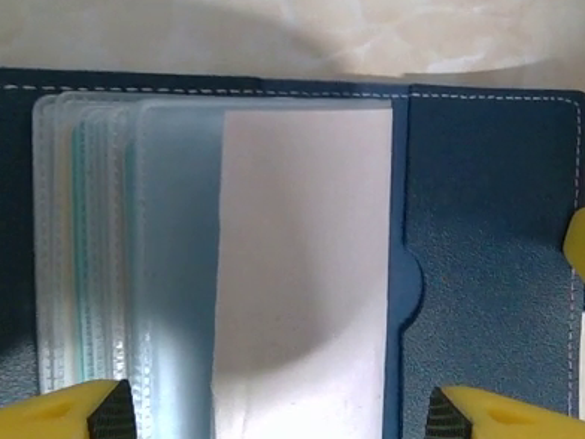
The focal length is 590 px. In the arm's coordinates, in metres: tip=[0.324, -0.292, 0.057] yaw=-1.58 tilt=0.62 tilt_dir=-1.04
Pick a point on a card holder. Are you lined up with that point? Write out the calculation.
Card holder: at (487, 191)
Spot straight below the gripper: (259, 393)
Gap right in the picture ~ 0.083 m
Gap up in the picture ~ 0.027 m
Picture right, in the arm's axes = (cos(yaw), sin(yaw)) = (cos(-1.58), sin(-1.58)) = (-0.009, -1.000)
Picture up, in the arm's axes = (-sin(yaw), cos(yaw)) = (1.000, -0.009)
Move = gap right * picture right + gap up * picture up = 0.083 * (-0.009, -1.000) + 0.027 * (1.000, -0.009) = (0.026, -0.083) m
New position = tip + move = (0.324, -0.292) + (0.026, -0.083) = (0.350, -0.375) m
Distance to move = sqrt(0.026**2 + (-0.083)**2) = 0.087 m
Lined up (within 0.02 m)? 0.087 >= 0.02, so no
